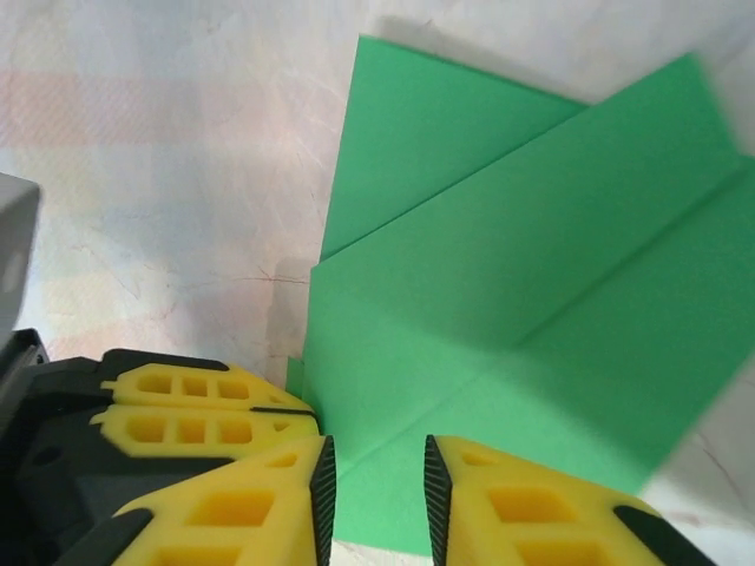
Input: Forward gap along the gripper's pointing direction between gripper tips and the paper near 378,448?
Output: About 3.7 cm.
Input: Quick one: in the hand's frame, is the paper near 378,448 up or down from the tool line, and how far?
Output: 3.5 cm down.
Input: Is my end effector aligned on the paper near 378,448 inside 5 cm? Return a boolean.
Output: True
